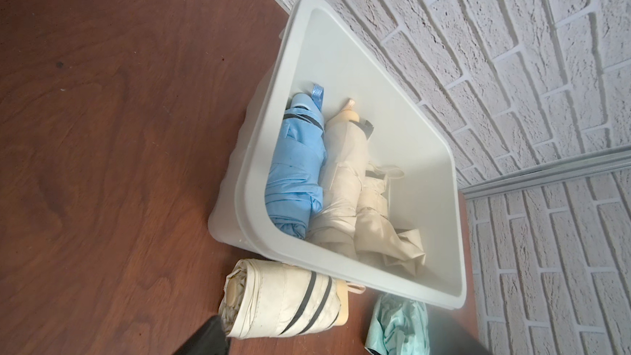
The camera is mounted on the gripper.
If a perception system reported the cream striped umbrella @ [286, 306]'s side relative to the gripper in the camera view without error, which side would it report, right or left?
=> Left
In the camera's view, which way, left or right, should the cream striped umbrella @ [286, 306] be pushed to move it away from the gripper?
=> Left
